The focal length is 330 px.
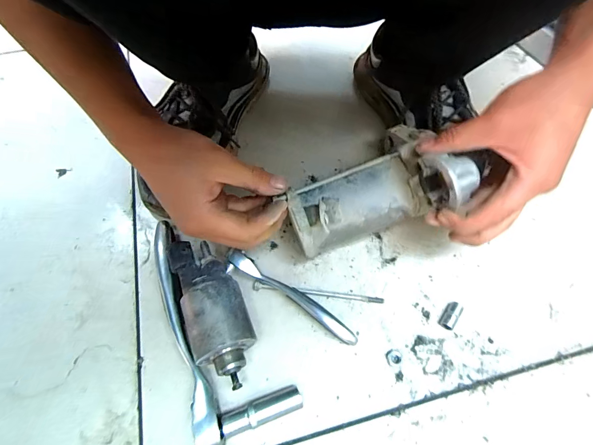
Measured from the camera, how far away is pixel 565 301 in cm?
32.4

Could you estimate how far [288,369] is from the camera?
296 mm

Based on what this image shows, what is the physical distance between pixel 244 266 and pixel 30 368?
0.676 feet

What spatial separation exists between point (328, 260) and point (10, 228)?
13.81 inches

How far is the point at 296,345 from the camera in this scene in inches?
12.04

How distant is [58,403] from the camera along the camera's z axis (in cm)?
28.2

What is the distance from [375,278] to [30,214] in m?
0.392

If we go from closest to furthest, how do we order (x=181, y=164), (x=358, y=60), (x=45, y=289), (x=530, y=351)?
(x=181, y=164) → (x=530, y=351) → (x=45, y=289) → (x=358, y=60)

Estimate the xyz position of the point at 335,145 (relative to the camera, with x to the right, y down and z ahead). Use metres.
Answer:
(0.049, -0.098, 0.422)

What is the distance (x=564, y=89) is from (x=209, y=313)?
1.008ft

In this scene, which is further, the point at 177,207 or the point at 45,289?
the point at 45,289

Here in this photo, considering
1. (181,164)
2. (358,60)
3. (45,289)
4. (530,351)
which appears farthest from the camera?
(358,60)

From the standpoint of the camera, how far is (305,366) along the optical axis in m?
0.297

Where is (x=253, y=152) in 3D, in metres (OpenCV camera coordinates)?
(-0.054, -0.089, 0.424)

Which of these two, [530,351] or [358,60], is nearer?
[530,351]

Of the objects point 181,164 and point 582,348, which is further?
point 582,348

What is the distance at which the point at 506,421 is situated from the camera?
0.898ft

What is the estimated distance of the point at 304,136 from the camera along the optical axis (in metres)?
0.437

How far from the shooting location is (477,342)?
305 millimetres

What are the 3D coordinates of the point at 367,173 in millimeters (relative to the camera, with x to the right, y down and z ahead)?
(64, -44, 299)

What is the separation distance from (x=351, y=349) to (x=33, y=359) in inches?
11.28

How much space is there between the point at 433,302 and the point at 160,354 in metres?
0.260

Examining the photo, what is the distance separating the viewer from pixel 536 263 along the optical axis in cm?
34.6
